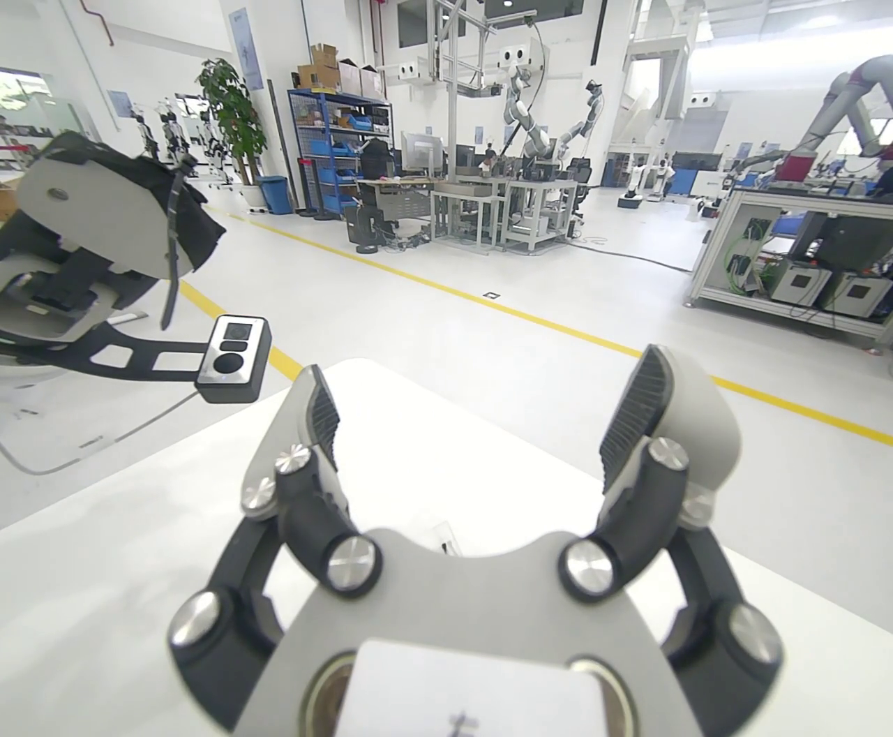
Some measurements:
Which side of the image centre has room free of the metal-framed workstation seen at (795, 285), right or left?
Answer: Left.
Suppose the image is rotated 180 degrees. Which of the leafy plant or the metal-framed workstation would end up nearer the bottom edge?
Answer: The leafy plant.
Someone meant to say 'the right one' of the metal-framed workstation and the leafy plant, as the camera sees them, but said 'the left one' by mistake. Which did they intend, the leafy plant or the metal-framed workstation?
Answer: The metal-framed workstation.
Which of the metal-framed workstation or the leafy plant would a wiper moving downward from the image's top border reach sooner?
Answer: The leafy plant.
